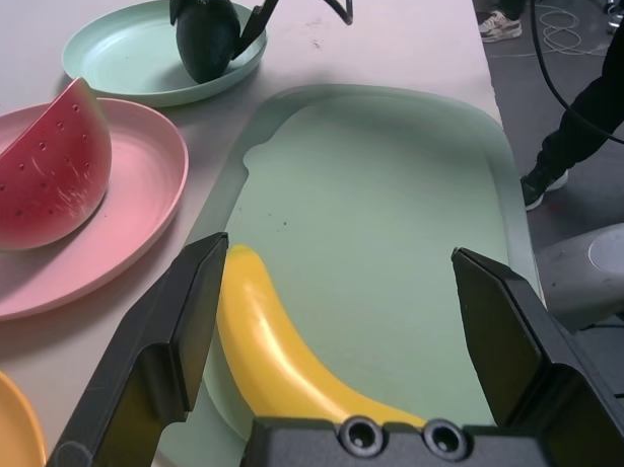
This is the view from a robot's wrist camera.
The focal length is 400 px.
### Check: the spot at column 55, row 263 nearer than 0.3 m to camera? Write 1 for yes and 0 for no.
1

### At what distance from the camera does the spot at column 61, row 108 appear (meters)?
Estimated at 0.210 m.

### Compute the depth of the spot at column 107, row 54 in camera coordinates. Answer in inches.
It's 14.7 in away.

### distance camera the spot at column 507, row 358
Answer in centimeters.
Somewhere near 9.1 cm.

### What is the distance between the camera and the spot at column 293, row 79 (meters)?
I'd estimate 0.351 m.

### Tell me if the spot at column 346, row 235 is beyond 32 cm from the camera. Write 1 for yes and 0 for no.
0

